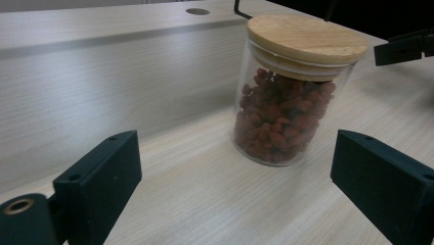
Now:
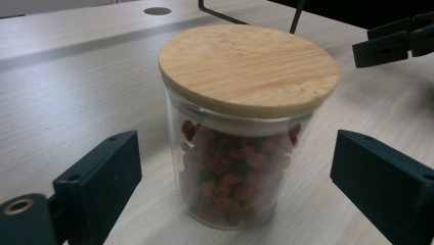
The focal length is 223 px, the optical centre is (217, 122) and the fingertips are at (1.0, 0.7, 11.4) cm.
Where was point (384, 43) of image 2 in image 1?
[401, 45]
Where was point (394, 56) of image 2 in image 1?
[409, 56]
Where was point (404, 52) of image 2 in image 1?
[418, 53]
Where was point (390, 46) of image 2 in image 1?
[406, 47]
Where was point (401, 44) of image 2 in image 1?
[416, 46]
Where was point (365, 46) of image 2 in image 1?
[385, 47]
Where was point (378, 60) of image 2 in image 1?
[395, 59]
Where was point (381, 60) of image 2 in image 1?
[397, 59]
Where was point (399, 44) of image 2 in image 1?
[414, 46]
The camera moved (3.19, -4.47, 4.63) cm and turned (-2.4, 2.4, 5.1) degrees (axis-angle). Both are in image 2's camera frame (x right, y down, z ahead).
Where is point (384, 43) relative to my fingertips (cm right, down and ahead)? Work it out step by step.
In image 1: (401, 45)
Lens distortion: small
Without the rotation = (401, 45) rotated by (2.4, -2.4, -5.1) degrees = (381, 22)
Shift in y = 22 − 43 = -21 px
Pixels from centre = 22 − 122 = -100 px
Depth = (focal length × move down − pixels from centre × move ahead) ÷ shift = (223 × (-4.47) − (-100) × 4.63) ÷ (-21) = (-996.81 − (-463)) ÷ (-21) = -533.81 ÷ (-21) = 25.4 cm
Right of the camera ≈ 19.3 cm
Down from the camera ≈ -9.2 cm
From the fingertips = (right, down, depth) − fingertips = (19.3, -9.2, 25.4) − (1.0, 0.7, 11.4) = (18.3, -9.9, 14.0) cm
Between the fingers? no
